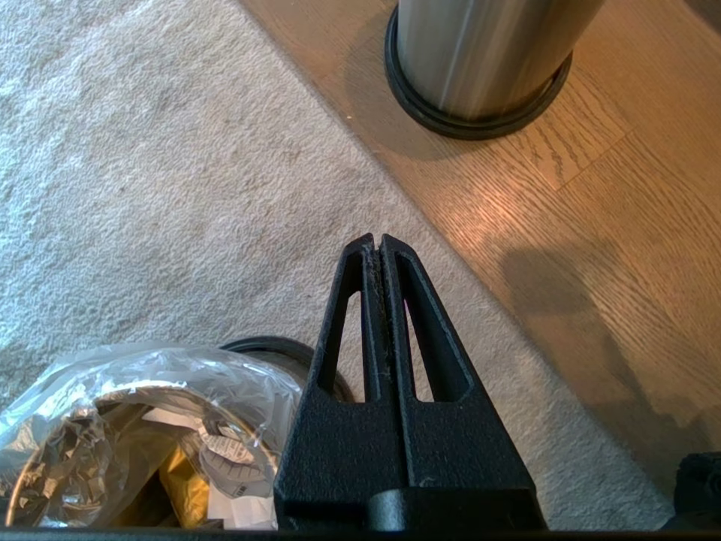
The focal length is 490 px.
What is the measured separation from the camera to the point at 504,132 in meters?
0.609

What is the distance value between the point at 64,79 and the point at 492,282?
622 millimetres

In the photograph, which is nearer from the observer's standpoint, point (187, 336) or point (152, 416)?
point (152, 416)

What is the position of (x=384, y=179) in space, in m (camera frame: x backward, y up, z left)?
(-0.611, 0.111, -0.028)

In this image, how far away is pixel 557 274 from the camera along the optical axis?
0.594m

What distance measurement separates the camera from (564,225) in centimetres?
60.0

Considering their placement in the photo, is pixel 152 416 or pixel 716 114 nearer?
pixel 152 416

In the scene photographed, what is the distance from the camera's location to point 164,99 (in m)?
0.633

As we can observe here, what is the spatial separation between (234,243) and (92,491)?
352 mm

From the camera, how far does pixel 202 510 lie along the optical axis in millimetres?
433

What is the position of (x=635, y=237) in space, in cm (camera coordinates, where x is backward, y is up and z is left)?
(-59.6, 3.9, -32.4)

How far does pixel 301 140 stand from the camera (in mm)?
621

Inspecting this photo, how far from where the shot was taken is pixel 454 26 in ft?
1.451

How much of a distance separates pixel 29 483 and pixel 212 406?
0.121m

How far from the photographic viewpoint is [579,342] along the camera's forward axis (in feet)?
1.916

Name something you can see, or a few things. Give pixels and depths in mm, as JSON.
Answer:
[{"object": "gold-yellow wrapper", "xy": [184, 488], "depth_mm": 454}, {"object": "white tissue", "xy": [237, 515], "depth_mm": 380}]

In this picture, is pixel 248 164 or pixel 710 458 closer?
pixel 710 458

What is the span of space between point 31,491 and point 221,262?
0.351 m
